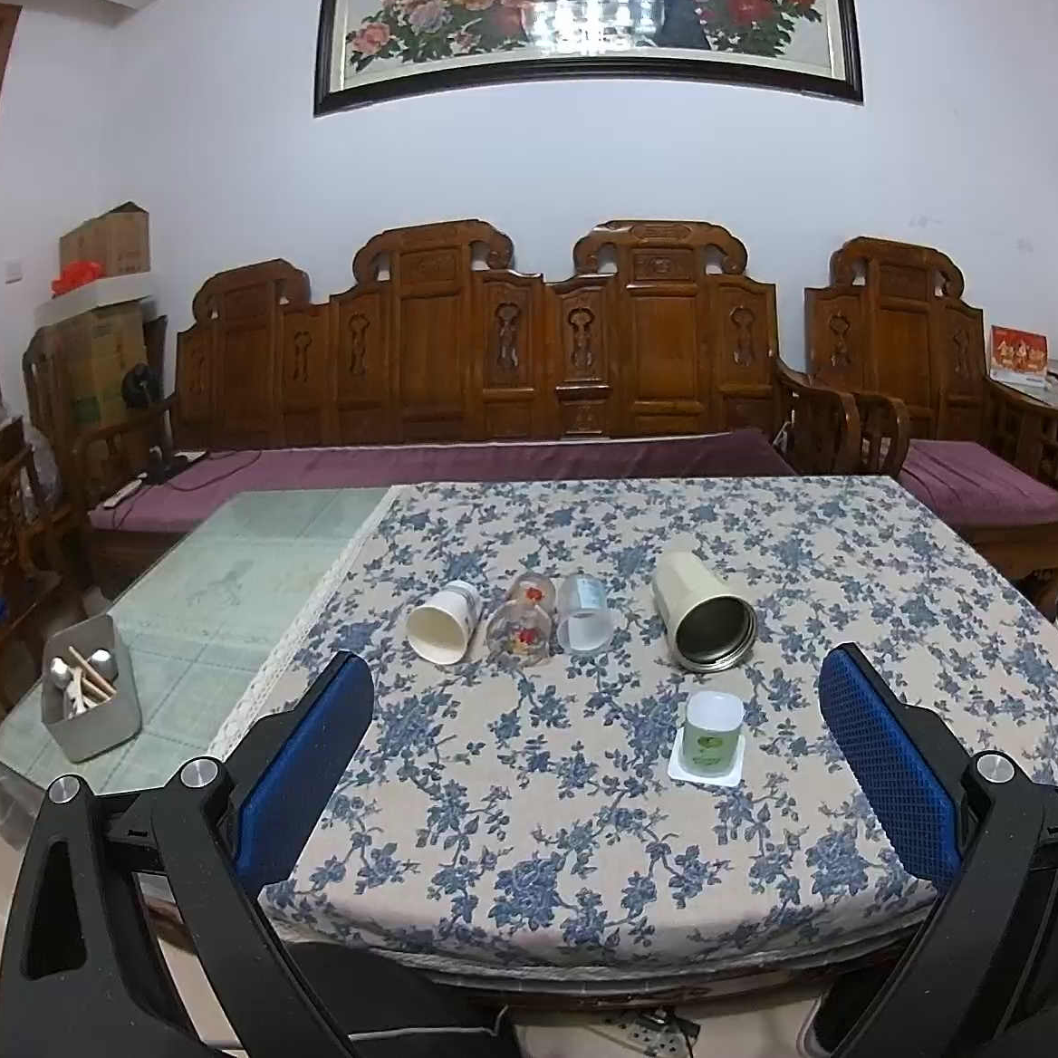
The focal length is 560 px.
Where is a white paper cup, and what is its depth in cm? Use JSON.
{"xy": [440, 626], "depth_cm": 55.6}
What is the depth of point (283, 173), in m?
1.46
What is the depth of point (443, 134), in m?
1.44
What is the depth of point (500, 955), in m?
0.30
